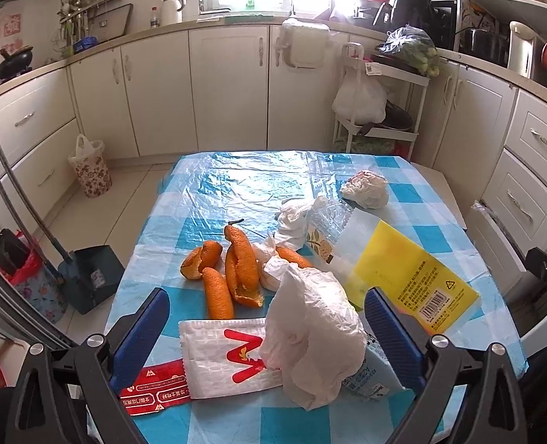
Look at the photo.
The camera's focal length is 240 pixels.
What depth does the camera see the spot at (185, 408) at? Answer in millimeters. The depth is 144 millimetres.
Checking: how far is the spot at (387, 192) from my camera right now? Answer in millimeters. About 345 millimetres.
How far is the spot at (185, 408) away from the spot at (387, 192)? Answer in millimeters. It's about 374 millimetres.
